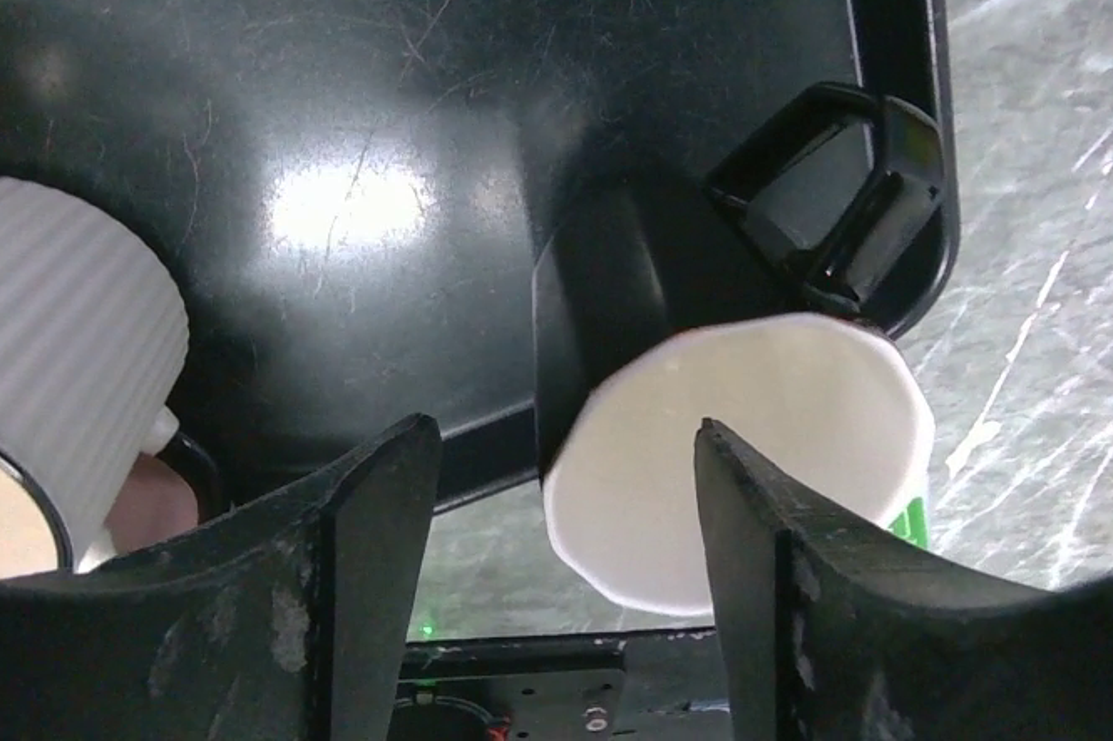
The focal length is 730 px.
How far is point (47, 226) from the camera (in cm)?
19.0
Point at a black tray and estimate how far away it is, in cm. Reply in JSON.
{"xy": [337, 106], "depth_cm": 20.5}
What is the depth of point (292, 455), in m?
0.272
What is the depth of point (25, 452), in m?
0.150
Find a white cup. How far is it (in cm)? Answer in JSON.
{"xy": [800, 377], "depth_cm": 14.3}
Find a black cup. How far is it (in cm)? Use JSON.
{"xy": [661, 263], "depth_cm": 15.5}
